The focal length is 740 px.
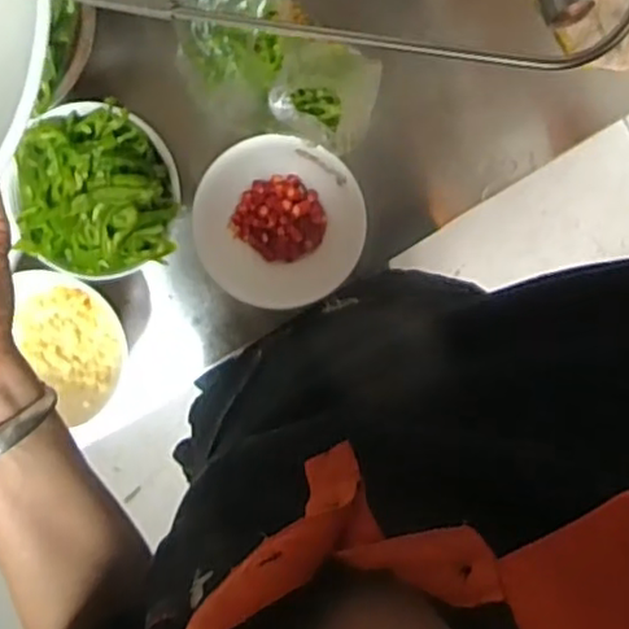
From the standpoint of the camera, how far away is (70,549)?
15.29 inches

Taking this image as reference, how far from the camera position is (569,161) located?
1428 mm

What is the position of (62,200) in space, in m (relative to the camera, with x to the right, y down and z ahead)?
(-0.204, -0.093, 0.599)

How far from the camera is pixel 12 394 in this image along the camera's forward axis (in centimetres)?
35.5

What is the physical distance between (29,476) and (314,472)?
0.145 m

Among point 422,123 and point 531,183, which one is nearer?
point 422,123

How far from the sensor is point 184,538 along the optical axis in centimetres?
36.1

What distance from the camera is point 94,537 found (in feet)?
1.301

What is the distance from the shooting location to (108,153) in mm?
604

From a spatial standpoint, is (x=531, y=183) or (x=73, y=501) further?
(x=531, y=183)

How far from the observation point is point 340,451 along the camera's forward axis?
33.9cm

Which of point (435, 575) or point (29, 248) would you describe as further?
point (29, 248)

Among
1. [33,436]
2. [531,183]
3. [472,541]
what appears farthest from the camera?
[531,183]

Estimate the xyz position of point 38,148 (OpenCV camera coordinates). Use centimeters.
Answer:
(-22.5, -13.5, 60.1)

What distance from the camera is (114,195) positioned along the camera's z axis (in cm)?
59.6

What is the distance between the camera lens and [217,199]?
25.84 inches

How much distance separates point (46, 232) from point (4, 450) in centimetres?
29.4

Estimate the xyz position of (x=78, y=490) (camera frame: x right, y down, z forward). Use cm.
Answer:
(-12.5, 9.3, 38.9)

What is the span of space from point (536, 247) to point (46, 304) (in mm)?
1071

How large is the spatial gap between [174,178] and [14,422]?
12.21 inches

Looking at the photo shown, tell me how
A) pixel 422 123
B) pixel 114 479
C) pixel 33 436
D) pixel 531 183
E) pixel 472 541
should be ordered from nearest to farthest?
1. pixel 472 541
2. pixel 33 436
3. pixel 422 123
4. pixel 114 479
5. pixel 531 183

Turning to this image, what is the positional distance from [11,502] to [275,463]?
0.134m

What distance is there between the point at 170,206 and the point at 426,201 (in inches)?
9.47
